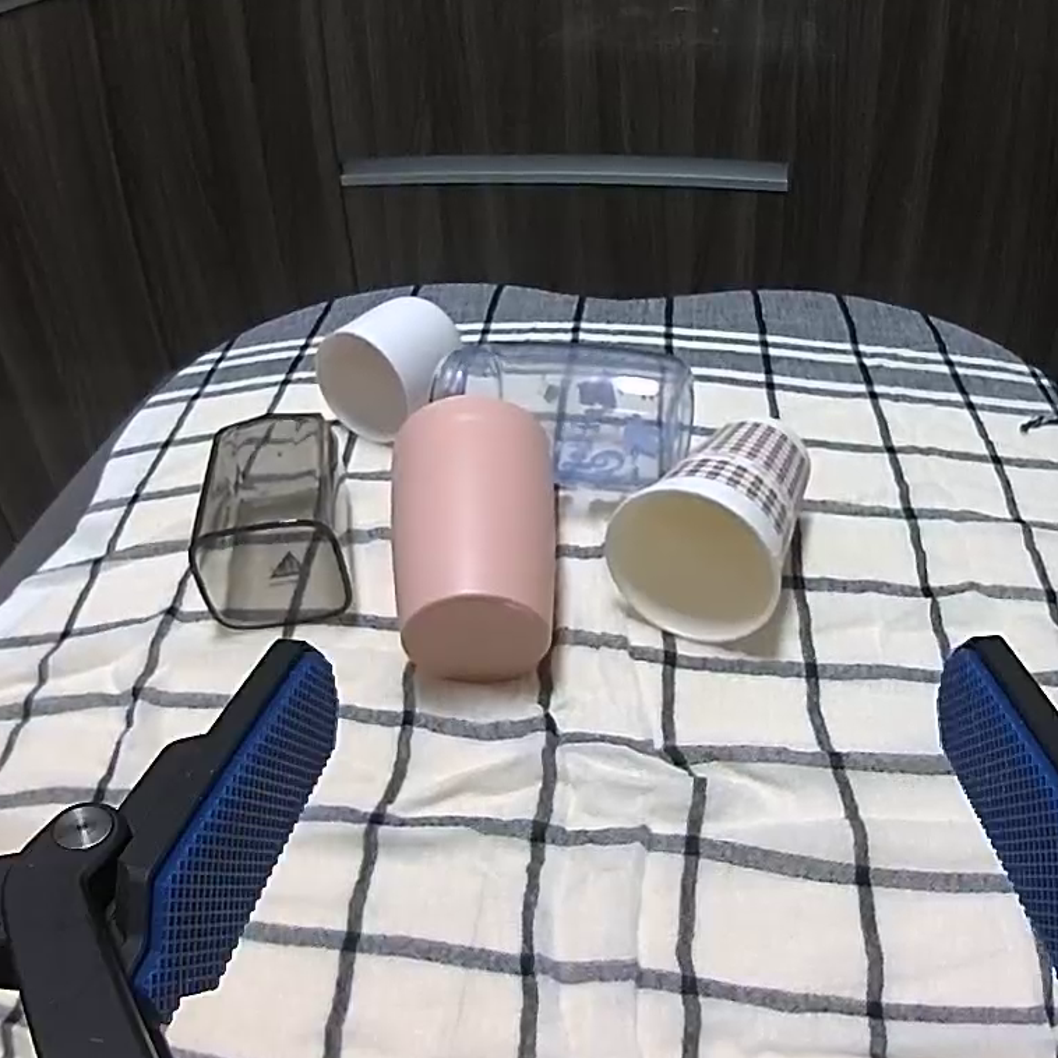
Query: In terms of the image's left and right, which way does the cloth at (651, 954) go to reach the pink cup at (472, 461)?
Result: Left
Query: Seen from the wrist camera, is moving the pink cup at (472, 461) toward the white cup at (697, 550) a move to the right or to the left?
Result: Right
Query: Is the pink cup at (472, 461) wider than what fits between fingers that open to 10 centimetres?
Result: No
